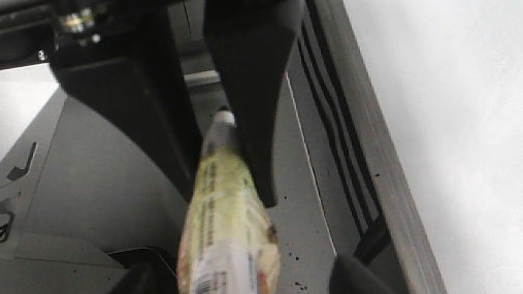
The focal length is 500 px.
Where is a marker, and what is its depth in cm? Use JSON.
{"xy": [221, 223], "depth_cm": 11.9}
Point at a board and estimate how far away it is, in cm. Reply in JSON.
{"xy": [466, 129], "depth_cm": 27.3}
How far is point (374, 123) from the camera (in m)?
0.319
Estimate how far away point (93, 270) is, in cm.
74.7
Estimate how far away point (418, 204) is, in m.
0.291
